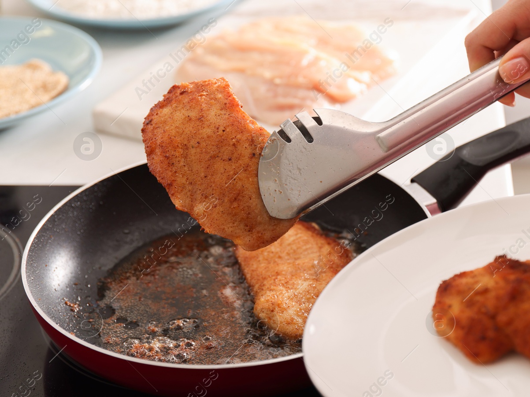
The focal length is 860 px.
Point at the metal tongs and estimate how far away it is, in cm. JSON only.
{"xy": [360, 142], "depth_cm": 43.9}
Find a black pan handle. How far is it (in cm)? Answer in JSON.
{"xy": [524, 141], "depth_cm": 56.5}
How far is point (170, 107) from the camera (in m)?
0.498
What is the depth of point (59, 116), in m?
0.761
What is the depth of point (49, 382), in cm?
49.9
